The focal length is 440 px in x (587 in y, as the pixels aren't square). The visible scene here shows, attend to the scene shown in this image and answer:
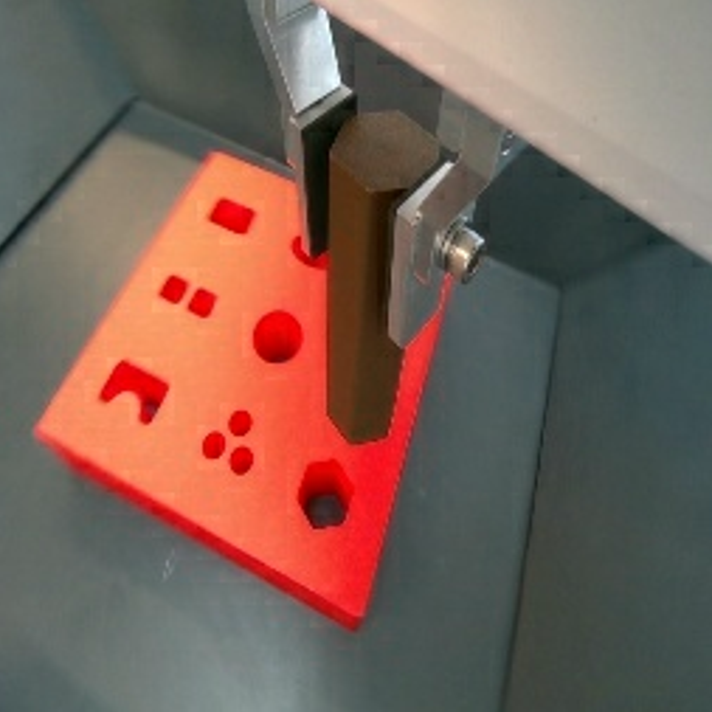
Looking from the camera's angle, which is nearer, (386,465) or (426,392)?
(386,465)

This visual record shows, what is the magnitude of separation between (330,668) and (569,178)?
0.341 meters

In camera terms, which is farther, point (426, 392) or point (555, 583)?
point (426, 392)

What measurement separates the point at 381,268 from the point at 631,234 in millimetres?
331

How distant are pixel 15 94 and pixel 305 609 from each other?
1.465 feet

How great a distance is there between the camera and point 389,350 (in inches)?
6.49

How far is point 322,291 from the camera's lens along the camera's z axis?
0.342 meters

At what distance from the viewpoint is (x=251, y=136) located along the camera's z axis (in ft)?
1.535

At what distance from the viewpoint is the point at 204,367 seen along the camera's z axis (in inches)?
12.08

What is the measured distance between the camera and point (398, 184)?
127 mm

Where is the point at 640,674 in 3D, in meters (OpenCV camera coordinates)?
(0.154, 0.129, 0.239)

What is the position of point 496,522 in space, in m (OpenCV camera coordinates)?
(0.106, 0.094, 0.331)

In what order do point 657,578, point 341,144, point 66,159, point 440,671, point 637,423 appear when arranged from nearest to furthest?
point 341,144, point 657,578, point 440,671, point 637,423, point 66,159

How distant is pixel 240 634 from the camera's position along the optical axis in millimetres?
286

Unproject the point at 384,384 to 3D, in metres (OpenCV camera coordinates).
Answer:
(0.011, 0.008, 0.175)

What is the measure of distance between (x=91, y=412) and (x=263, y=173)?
20.5 cm

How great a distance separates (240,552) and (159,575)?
2.87 inches

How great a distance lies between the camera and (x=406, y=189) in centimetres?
12.6

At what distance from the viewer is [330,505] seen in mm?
317

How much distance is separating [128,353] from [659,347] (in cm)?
38.3

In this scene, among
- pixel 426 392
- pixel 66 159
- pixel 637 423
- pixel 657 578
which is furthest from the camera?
pixel 66 159

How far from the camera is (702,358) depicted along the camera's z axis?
0.975 feet

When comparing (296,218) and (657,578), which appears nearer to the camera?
(657,578)
